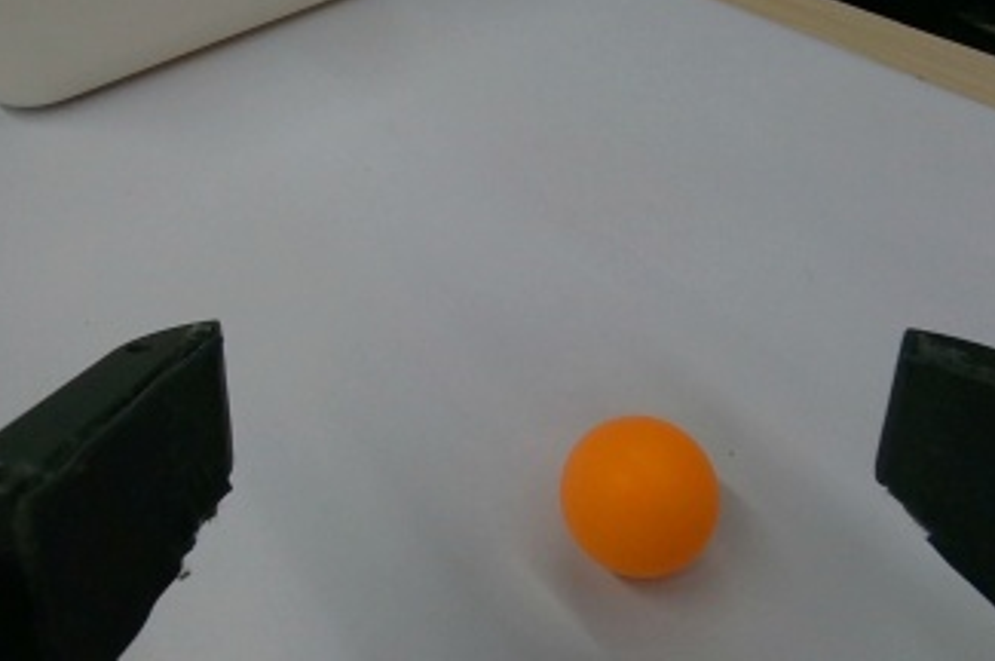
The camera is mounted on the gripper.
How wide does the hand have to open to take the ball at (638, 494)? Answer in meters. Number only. 0.039
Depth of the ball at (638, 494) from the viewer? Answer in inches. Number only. 6.3
